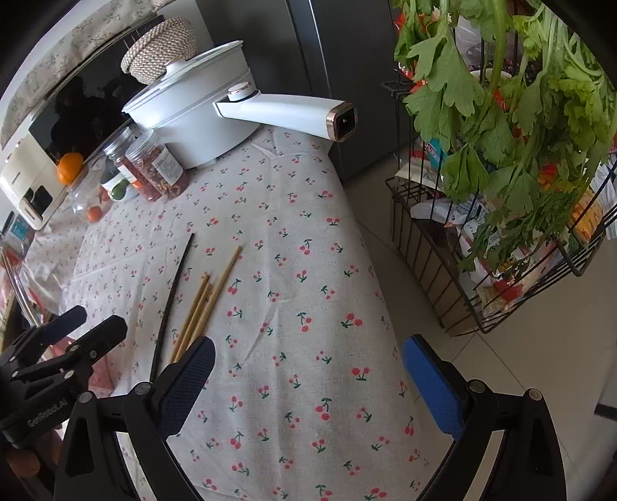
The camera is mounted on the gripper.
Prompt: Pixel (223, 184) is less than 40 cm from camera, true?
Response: yes

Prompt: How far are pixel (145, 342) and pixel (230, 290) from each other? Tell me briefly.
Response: A straight line from pixel (145, 342) to pixel (230, 290) would be 13.6 cm long.

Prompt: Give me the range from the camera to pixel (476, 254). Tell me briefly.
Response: From the lens, pixel (476, 254) is about 14.9 cm away.

